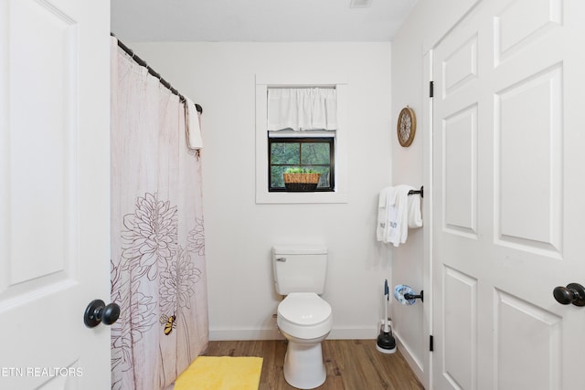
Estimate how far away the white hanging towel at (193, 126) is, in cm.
179.6
